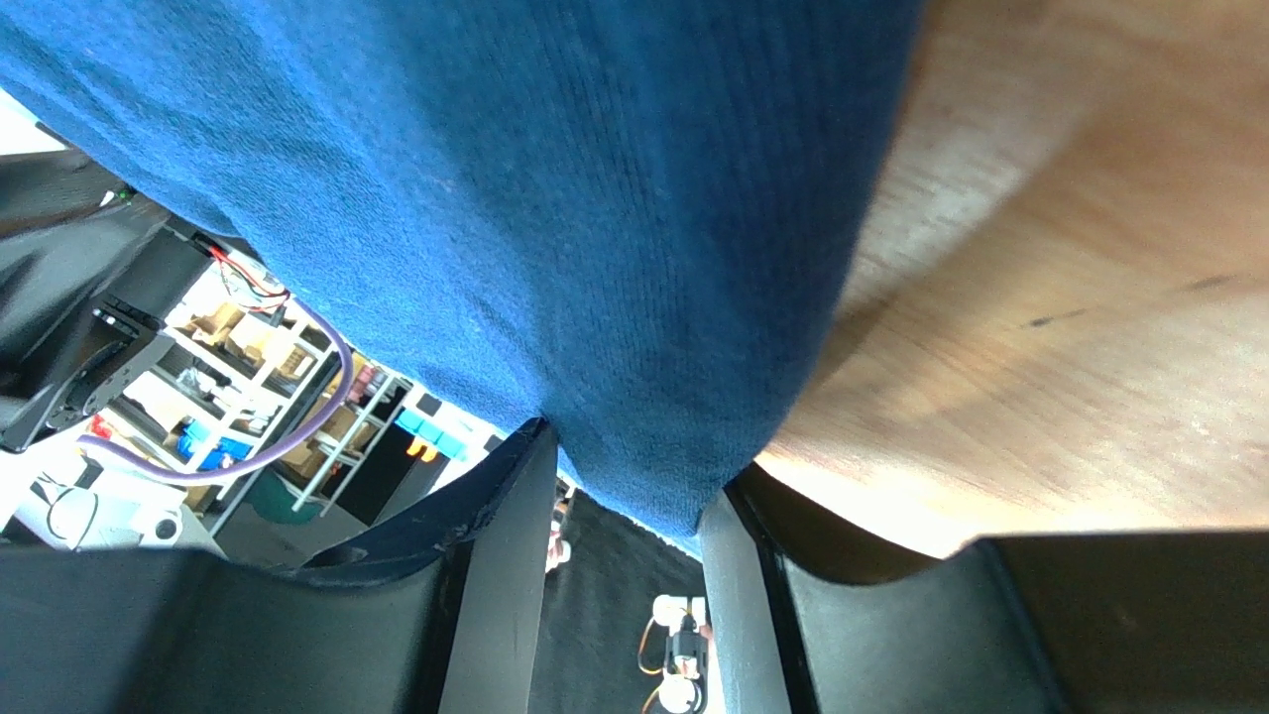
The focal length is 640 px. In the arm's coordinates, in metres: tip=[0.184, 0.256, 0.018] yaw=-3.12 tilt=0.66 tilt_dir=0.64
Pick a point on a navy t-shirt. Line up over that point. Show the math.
Navy t-shirt: pixel (596, 224)
Spot straight below the gripper: (624, 428)
Error right in the picture ≈ -0.004 m
Error up in the picture ≈ 0.085 m
Picture right, in the arm's axes = (cos(yaw), sin(yaw)) = (cos(-3.12), sin(-3.12)) = (-1.000, -0.022)
Picture up, in the arm's axes = (-sin(yaw), cos(yaw)) = (0.022, -1.000)
Move = error right × picture right + error up × picture up = -0.004 × (-1.000, -0.022) + 0.085 × (0.022, -1.000) = (0.006, -0.085) m
Target = tip + move = (0.184, 0.256) + (0.006, -0.085) = (0.190, 0.171) m
Length of the move = √(0.006² + (-0.085)²) = 0.085 m
Lined up to begin with (within 0.02 m)? 0.085 ≥ 0.02, so no
